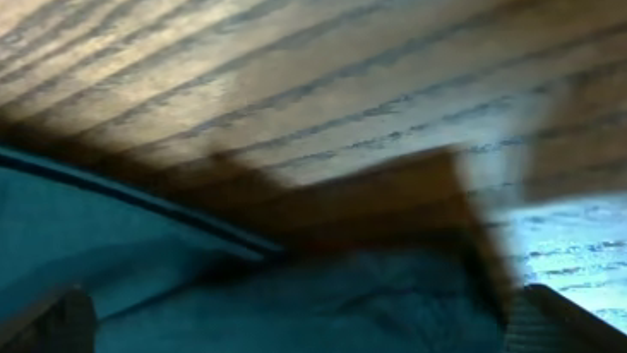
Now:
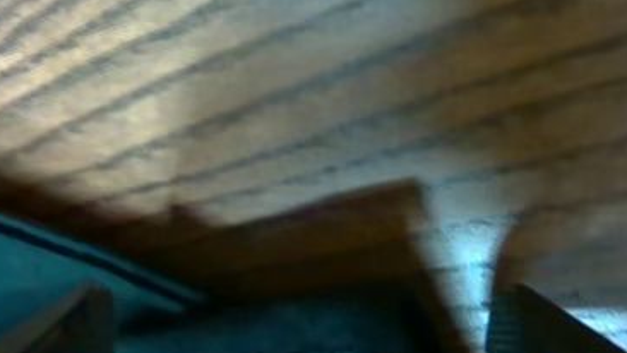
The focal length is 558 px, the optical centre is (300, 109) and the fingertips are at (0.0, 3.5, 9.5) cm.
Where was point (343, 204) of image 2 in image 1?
[406, 166]
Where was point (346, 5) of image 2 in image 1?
out of view
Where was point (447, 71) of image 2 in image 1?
[503, 45]
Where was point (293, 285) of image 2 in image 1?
[359, 239]
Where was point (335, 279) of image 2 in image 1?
[398, 233]
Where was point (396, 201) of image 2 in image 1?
[454, 162]
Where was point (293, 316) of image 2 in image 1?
[366, 261]
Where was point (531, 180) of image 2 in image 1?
[577, 142]
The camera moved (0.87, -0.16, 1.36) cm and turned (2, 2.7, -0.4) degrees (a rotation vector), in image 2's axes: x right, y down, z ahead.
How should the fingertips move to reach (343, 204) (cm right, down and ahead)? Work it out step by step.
Match in image 1: (406, 166)
Lens distortion: small
Without the rotation = (406, 166) rotated by (-2, -2.7, 0.4) degrees = (379, 186)
Shift in x = 379 - 343 = 36 px
Pixels from centre = 379 - 300 = 79 px
Depth = (focal length * move right - pixels from centre * move ahead) / shift = (558 * 0.87 - 79 * 1.36) / 36 = (485.46 - 107.44) / 36 = 378.02 / 36 = 10.5 cm
Right of the camera = (x - centre x) * depth / focal length = (343 - 300) * 10.5 / 558 = 0.8 cm
Down from the camera = (y - centre y) * depth / focal length = (204 - 109) * 10.5 / 558 = 1.8 cm
From the fingertips = (right, down, depth) - fingertips = (0.8, 1.8, 10.5) - (0.0, 3.5, 9.5) = (0.8, -1.7, 1.0) cm
Would the fingertips close on that exact spot? no
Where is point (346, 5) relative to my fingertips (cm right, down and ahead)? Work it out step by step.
Match in image 1: out of view, so can't triangulate
Depth: about 9.2 cm
Right of the camera = (x - centre x) * depth / focal length = (346 - 300) * 9.2 / 558 = 0.8 cm
Down from the camera = (y - centre y) * depth / focal length = (5 - 109) * 9.2 / 558 = -1.7 cm
From the fingertips = (right, down, depth) - fingertips = (0.8, -1.7, 9.2) - (0.0, 3.5, 9.5) = (0.8, -5.2, -0.3) cm
Would the fingertips close on that exact spot? no
